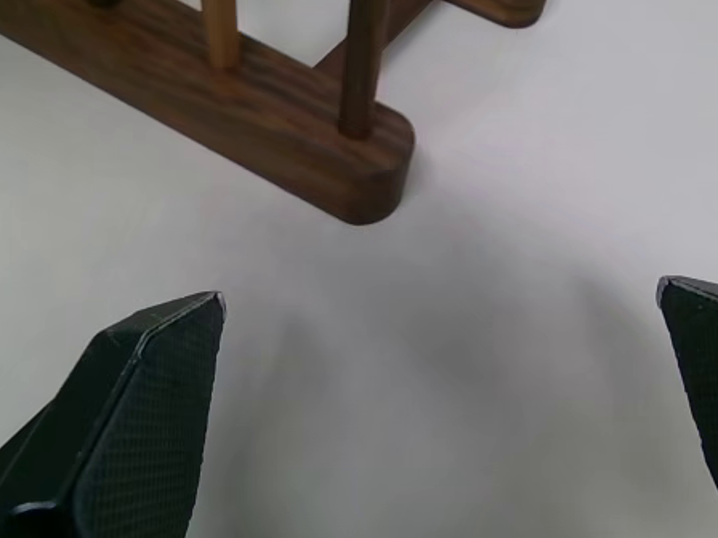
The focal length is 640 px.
At what distance from the camera does pixel (117, 13) appear in inches? Just the number. -> 6.3
How far is it from pixel (452, 55) over to pixel (117, 13) in inches? Just the number. -> 3.8
Distance from camera to pixel (39, 28) minus distance to pixel (372, 106): what is it in inches? Just the number. -> 1.4
Which is closer to the camera if you compare pixel (475, 388) and pixel (112, 215)? -> pixel (475, 388)
Work out how far pixel (359, 389) is from the camera's viewpoint. Give it in inches. Just the number. -> 4.9
What's the range from the camera to pixel (452, 55) in inches? Just the number. -> 7.7
